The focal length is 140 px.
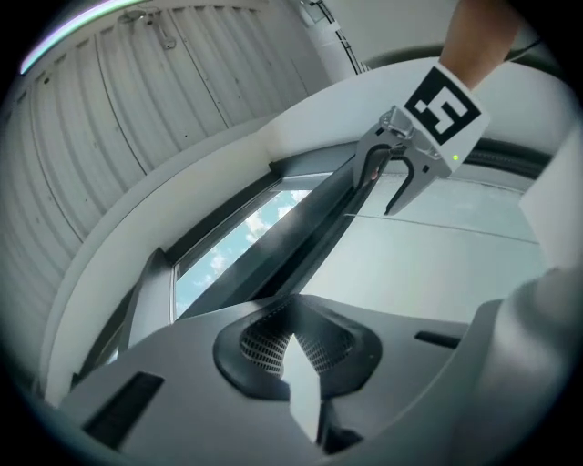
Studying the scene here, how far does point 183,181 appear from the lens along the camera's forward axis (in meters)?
0.604

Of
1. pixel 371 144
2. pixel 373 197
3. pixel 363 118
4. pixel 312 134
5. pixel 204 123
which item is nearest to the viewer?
pixel 371 144

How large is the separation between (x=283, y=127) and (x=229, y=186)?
1.530 feet

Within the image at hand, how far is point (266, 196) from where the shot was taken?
0.850 meters

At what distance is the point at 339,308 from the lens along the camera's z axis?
8.3 cm

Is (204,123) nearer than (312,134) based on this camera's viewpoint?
No

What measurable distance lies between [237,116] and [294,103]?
2.484 feet

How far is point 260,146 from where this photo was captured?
0.845 metres

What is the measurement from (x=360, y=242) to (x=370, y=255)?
0.037 metres

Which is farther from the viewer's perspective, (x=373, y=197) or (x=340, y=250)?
(x=373, y=197)

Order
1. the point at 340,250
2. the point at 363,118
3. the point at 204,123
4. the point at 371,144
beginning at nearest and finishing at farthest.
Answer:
the point at 371,144 < the point at 340,250 < the point at 363,118 < the point at 204,123

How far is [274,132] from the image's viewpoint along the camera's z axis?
723 mm

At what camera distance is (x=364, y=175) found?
0.607ft

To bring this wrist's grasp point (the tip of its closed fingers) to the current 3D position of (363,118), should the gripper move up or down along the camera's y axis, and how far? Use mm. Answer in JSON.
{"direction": "up", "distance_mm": 475}

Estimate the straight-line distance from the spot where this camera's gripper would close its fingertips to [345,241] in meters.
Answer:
0.190

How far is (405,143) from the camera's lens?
12.3 centimetres

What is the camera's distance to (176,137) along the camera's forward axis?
0.714 meters

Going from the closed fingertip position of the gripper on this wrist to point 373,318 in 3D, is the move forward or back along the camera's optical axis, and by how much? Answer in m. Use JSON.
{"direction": "back", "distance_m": 0.044}

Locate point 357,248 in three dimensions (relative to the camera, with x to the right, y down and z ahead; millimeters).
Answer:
(122, 33, 243)

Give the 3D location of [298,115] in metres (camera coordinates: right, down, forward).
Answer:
(0.030, -0.563, 0.549)

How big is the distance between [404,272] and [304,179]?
0.702m

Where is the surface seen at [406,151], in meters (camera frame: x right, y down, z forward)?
(0.142, -0.099, 0.127)

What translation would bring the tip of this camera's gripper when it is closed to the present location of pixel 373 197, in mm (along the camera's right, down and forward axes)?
(213, -145, 230)

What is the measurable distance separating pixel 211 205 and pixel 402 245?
2.848 feet

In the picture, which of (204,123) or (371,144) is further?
(204,123)

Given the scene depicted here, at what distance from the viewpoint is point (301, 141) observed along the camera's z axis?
662 millimetres

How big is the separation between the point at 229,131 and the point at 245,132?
0.123 m
